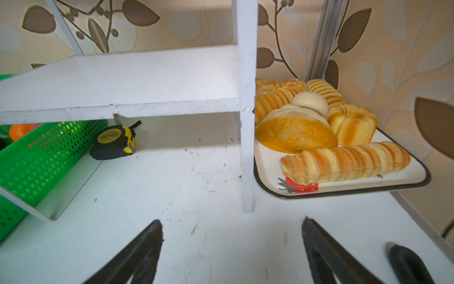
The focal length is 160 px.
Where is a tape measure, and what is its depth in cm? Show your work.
Location: (114, 142)
Opposite edges: (113, 125), (119, 157)
Size in the image = √((119 - 113)² + (157 - 125)²) = 33 px
Physical size ≈ 6.8 cm
Distance from the camera = focal length · physical size / size in the image = 160 · 6.8 / 33 = 33.0 cm
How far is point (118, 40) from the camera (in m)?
0.43
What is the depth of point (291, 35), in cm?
44.5
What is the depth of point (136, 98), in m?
0.13
